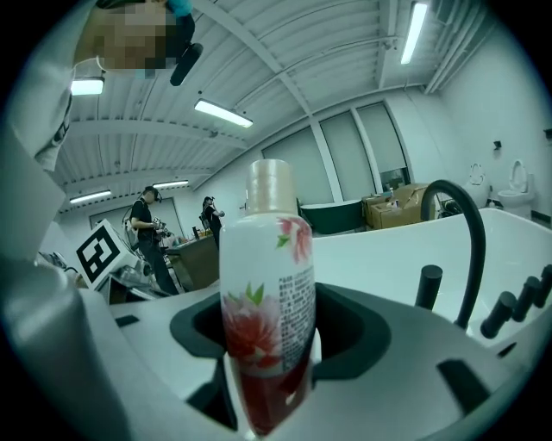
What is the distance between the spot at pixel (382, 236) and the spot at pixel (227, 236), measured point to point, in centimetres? That's roughly 92 centimetres.
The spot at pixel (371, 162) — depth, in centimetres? That's 244 centimetres.
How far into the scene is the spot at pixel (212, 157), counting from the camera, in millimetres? It's 3714 millimetres away.
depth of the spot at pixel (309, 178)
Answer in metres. Somewhere near 3.35 metres.
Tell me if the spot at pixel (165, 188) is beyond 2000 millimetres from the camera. yes
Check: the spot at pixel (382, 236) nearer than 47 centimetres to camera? no
